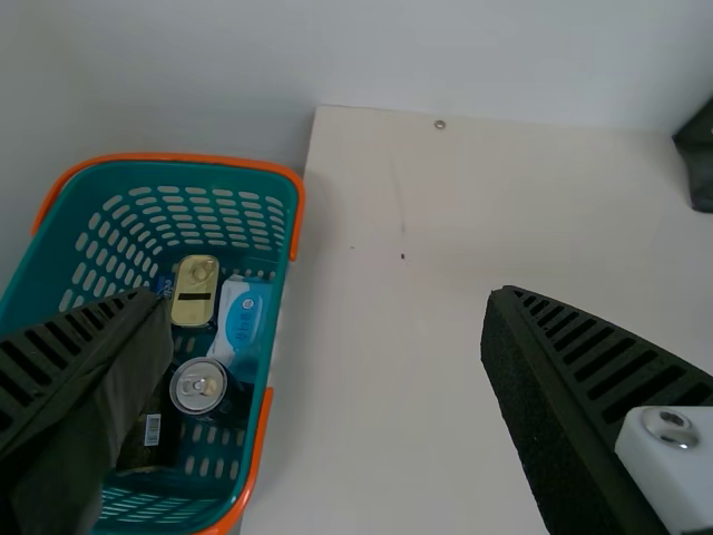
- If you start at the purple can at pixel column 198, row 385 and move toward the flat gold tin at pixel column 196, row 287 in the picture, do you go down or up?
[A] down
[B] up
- B
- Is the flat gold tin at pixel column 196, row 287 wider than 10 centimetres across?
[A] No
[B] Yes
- A
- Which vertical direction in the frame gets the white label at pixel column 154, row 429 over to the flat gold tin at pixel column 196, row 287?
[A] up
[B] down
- A
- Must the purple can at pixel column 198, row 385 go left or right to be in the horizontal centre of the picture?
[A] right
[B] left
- A
